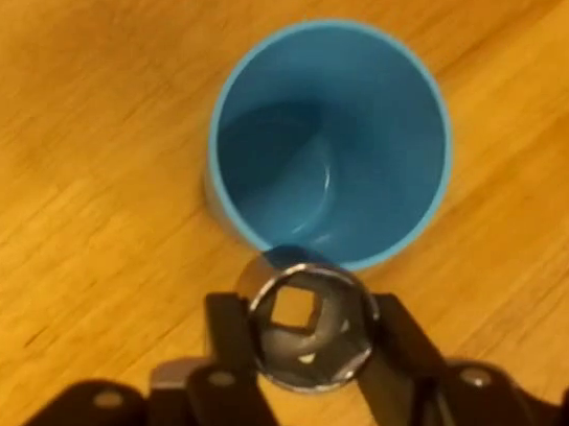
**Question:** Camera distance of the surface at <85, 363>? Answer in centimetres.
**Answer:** 30.0 centimetres.

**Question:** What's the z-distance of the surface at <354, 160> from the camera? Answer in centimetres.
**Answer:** 30.6 centimetres.

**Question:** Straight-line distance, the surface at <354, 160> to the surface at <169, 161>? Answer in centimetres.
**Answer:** 7.4 centimetres.

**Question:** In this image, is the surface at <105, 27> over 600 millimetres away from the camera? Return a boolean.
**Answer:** False

